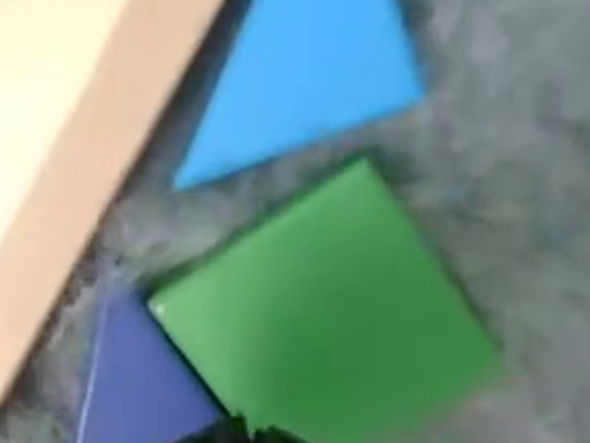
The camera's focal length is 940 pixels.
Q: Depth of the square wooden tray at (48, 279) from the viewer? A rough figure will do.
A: Looks like 12 cm.
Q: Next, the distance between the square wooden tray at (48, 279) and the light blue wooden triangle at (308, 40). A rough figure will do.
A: ~5 cm
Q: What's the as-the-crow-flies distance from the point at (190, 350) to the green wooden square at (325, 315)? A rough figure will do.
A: My estimate is 2 cm.
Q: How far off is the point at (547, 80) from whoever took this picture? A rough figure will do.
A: About 12 cm from the camera.
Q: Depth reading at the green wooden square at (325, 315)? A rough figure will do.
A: About 12 cm.
